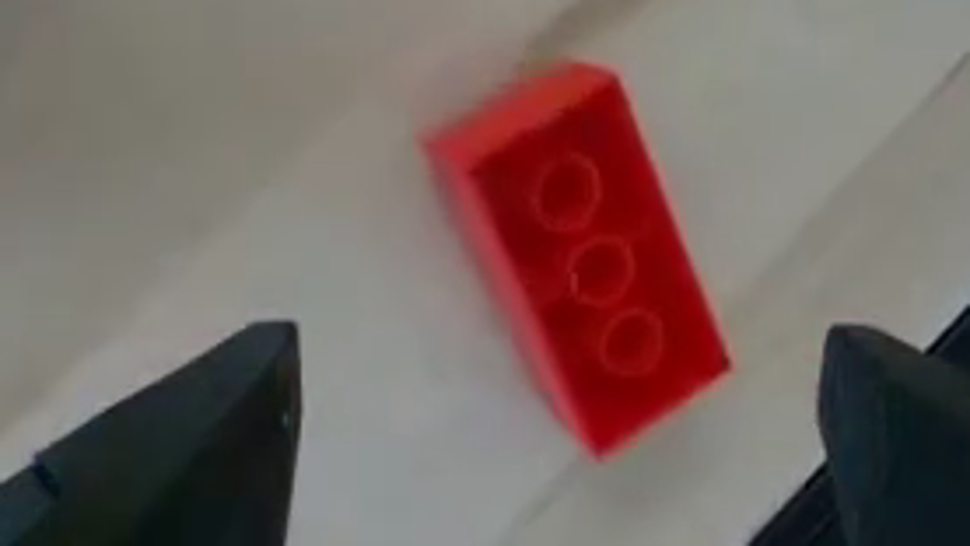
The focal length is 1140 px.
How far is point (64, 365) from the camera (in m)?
0.200
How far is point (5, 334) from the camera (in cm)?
19.4
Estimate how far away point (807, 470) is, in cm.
27.1
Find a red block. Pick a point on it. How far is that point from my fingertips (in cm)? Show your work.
Where the fingertips would meet: at (583, 384), depth ≈ 11.0 cm
Red block: at (544, 159), depth ≈ 19.6 cm
Ahead = object depth - fingertip depth = 19.6 - 11.0 = 8.6 cm
Right of the fingertips ≈ 0.1 cm
Down from the fingertips ≈ -2.4 cm
Straight-line distance = √(ahead² + right² + down²) = √(8.6² + 0.1² + (-2.4)²) = 8.9 cm
